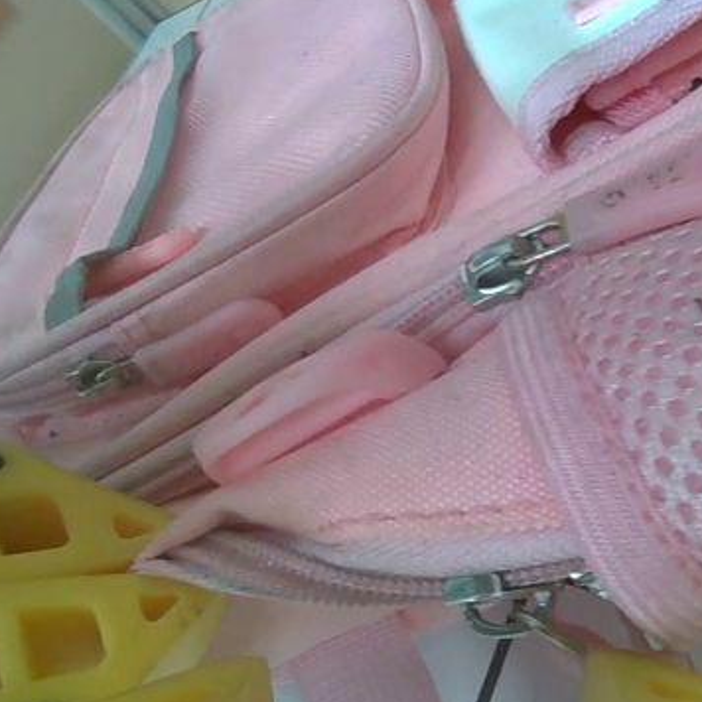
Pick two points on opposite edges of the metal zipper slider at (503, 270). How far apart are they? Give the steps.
True size ≈ 1.7 cm
Endpoints: (464, 285), (569, 245)
Size in pixels = sqrt((569 - 464)^2 + (285 - 245)^2) = 112 px
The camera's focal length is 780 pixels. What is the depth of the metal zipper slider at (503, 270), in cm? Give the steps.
Distance from the camera = focal length * true size / size in pixels = 780 * 1.7 / 112 = 11.8 cm
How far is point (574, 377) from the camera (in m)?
0.091
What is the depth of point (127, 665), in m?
0.105
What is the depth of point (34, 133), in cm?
71.3
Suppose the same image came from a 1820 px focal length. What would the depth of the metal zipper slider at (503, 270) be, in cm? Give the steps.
Distance from the camera = focal length * true size / size in pixels = 1820 * 1.7 / 112 = 27.6 cm
